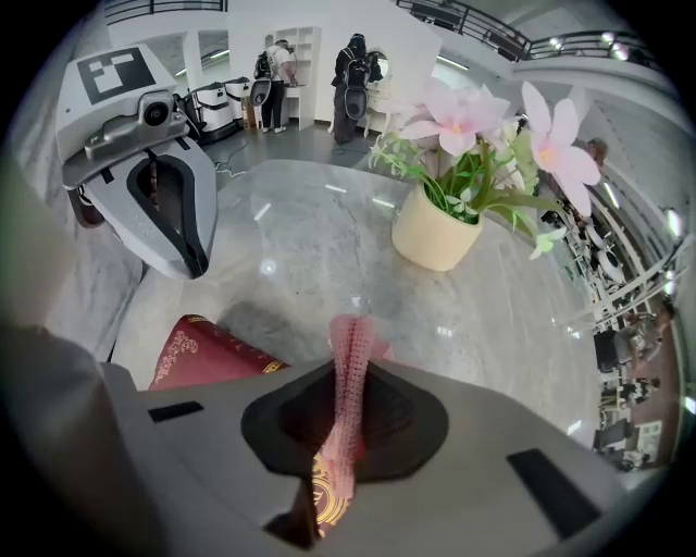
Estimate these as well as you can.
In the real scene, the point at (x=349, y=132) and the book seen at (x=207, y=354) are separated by 3.188 meters, point to point.
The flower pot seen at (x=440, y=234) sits 0.161 meters from the camera.
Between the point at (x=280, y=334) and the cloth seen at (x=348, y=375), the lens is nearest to the cloth seen at (x=348, y=375).
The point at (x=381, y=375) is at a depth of 0.076 meters.
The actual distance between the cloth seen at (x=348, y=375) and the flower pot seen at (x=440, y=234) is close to 0.161 meters.
